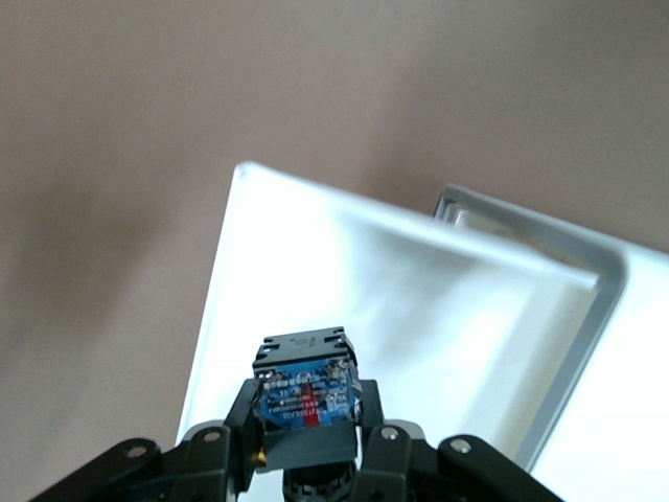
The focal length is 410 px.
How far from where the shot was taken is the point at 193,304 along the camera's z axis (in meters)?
0.466

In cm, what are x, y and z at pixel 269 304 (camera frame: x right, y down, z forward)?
(-4.2, 3.2, 25.2)

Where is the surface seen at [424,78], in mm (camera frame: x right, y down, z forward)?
(86, -170, 394)

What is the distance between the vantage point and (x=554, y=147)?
0.410 m

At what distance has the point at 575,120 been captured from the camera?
402 millimetres

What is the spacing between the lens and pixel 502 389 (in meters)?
0.301

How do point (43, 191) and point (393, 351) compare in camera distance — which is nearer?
point (393, 351)

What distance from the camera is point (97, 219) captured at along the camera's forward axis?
0.438m

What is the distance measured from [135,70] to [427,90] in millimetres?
288

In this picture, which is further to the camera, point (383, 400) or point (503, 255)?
point (383, 400)

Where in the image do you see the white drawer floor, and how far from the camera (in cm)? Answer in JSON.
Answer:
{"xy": [418, 303], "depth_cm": 27.5}

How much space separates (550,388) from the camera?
0.297m

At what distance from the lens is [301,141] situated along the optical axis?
412 millimetres

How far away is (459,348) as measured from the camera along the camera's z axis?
0.937 ft

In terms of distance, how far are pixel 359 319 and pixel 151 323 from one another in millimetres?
306

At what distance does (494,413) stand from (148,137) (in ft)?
1.348

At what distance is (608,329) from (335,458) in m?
0.237

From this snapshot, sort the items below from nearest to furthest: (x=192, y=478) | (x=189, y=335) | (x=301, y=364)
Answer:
1. (x=192, y=478)
2. (x=301, y=364)
3. (x=189, y=335)
